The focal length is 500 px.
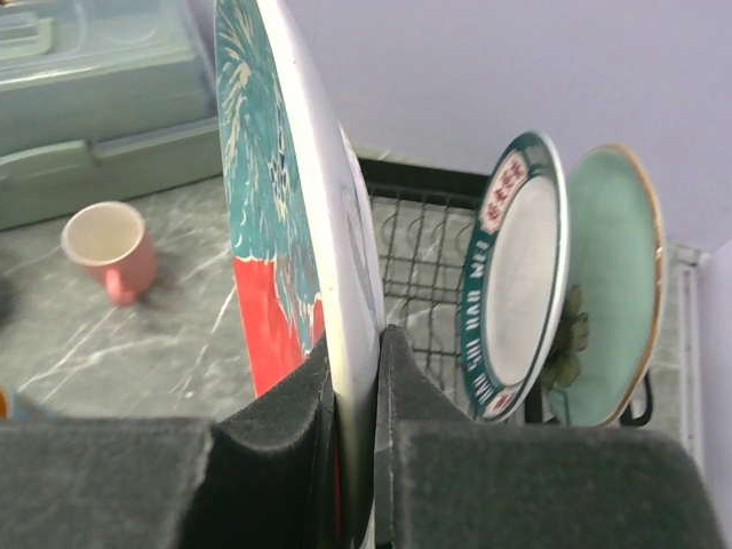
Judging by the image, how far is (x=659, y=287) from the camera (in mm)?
248

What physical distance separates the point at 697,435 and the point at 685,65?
45.0cm

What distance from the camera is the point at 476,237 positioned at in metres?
0.434

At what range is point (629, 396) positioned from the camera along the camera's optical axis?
0.266 metres

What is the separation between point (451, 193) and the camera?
2.349ft

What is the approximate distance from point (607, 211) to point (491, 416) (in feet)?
0.502

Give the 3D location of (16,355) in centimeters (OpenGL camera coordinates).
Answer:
(-40.4, -9.3, -58.6)

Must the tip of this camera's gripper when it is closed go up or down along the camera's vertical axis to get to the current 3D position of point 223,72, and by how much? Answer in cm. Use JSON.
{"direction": "up", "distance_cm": 10.7}

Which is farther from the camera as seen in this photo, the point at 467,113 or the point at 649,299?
the point at 467,113

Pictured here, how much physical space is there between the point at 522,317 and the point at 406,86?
446mm

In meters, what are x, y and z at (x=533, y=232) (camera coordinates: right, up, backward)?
(0.119, 0.030, -0.347)

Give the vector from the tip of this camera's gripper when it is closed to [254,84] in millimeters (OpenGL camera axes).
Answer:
(-45, 95, -51)

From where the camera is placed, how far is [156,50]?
0.549m

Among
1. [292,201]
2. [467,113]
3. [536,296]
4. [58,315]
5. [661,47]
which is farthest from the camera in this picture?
[467,113]

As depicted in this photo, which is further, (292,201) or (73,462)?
(292,201)

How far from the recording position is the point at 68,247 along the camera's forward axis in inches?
21.42

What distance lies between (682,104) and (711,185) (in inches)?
5.74

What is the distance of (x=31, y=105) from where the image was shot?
0.529m

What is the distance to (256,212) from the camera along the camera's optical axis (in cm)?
25.1

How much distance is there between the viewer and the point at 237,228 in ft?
0.892

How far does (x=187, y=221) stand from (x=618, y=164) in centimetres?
56.1

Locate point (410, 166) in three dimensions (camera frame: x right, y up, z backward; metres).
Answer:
(0.062, 0.149, -0.683)

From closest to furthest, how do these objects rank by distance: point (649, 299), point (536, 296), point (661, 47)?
point (649, 299), point (536, 296), point (661, 47)

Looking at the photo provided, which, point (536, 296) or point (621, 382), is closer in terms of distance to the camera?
point (621, 382)

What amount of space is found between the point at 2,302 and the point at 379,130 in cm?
54.7

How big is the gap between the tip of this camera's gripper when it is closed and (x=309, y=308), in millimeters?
48

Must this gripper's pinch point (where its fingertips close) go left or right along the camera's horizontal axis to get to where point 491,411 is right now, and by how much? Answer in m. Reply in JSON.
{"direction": "right", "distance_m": 0.083}
